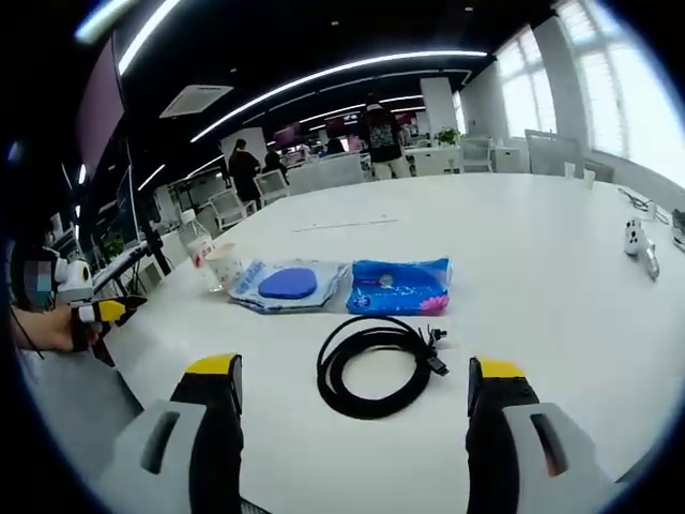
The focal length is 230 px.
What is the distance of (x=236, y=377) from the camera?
83 mm

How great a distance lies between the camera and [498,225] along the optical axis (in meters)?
0.406

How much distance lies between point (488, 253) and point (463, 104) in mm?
5883

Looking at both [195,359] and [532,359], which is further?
[195,359]

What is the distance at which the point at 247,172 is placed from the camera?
3.021m

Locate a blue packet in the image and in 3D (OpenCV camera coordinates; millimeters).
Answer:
[398,286], at (61, 34, 292)

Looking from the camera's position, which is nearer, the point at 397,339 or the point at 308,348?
the point at 397,339

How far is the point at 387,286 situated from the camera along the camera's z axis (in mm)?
297

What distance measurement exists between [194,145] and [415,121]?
5504 millimetres

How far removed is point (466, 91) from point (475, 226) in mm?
5676

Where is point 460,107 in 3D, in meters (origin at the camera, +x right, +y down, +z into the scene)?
(2.725, -3.866, 4.238)

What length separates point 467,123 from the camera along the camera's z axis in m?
4.240

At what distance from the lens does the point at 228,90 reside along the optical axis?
2.281m

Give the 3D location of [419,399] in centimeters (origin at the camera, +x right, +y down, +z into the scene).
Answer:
(5.7, 12.0, 16.2)

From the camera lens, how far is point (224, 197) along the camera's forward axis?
278.5 centimetres

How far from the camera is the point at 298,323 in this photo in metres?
0.285

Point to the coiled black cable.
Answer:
[371,366]

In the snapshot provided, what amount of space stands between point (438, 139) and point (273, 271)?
358.9 centimetres
